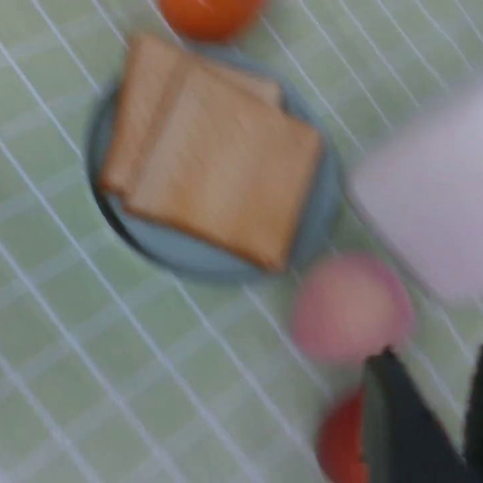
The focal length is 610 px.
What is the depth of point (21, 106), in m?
0.434
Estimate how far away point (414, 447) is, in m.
0.083
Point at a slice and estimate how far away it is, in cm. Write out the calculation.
Position in the image: (223, 182)
Edges: (158, 136), (303, 202)
Size in the image = √((303 − 158)² + (202 − 136)²) = 159 px
Physical size ≈ 11.1 cm
Depth = focal length × physical size / size in the image = 610 × 11.1 / 159 = 42.6 cm
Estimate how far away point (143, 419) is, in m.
0.390
